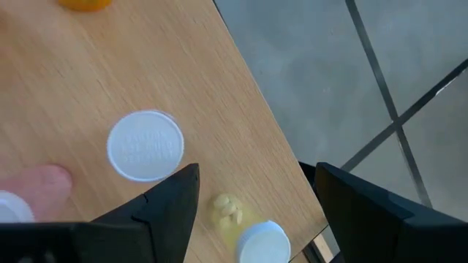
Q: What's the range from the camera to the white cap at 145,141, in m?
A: 0.085 m
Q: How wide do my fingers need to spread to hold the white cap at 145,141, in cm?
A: 2.6 cm
